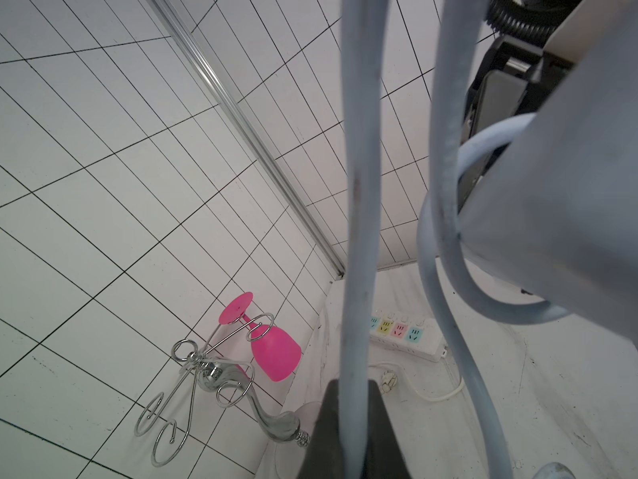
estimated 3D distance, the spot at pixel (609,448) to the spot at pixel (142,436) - 0.69m
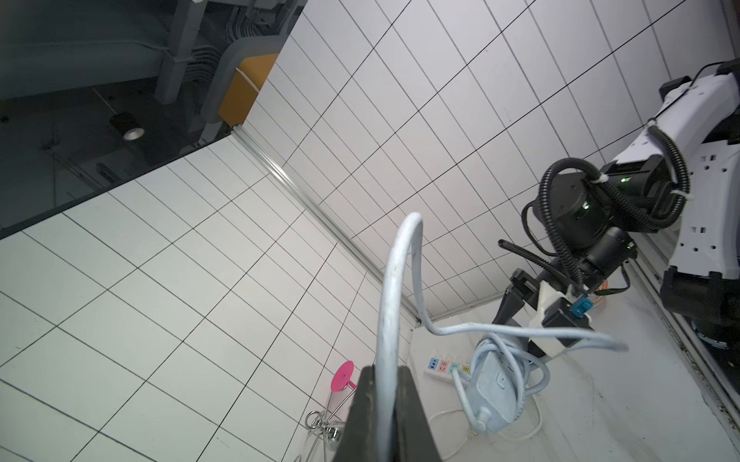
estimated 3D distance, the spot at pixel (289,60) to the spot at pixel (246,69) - 2.02m
